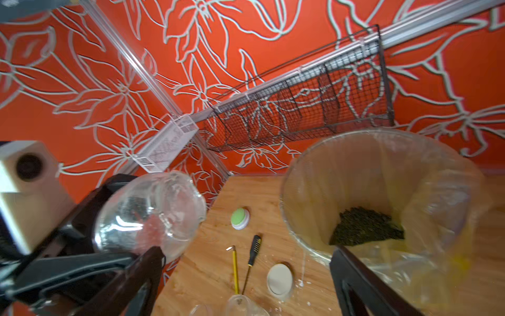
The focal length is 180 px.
forward gap from fingertips along the gripper's axis to the bin at <322, 175>: 12.2 inches.
L/R offset from the gripper to the bin at <322, 175>: Right by 7.3 inches.
